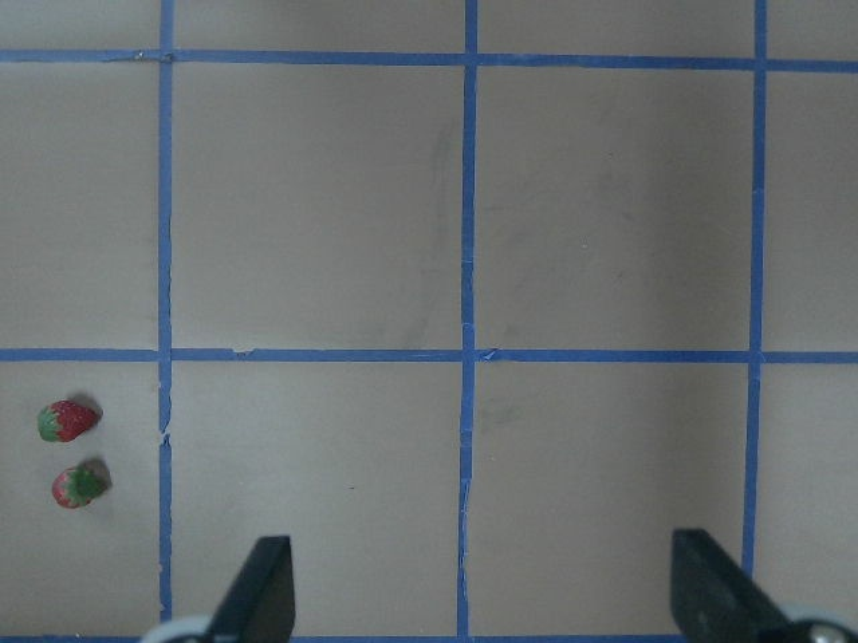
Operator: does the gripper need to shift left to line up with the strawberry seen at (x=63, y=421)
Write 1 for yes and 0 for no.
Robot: 1
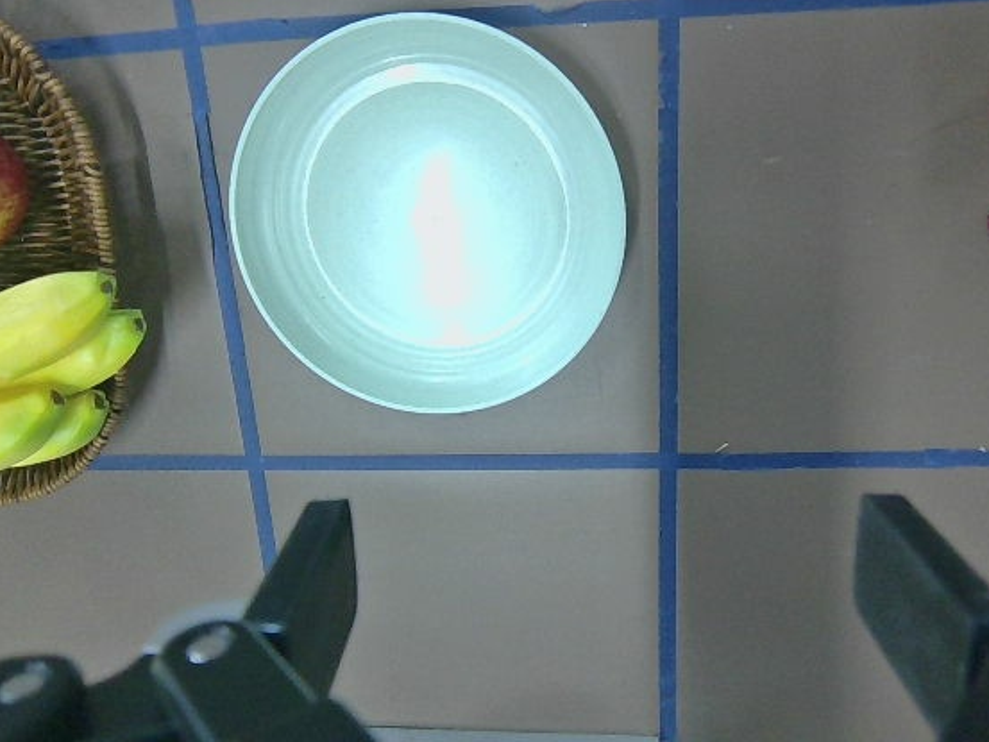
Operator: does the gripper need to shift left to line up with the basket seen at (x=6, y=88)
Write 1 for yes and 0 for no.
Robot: 1
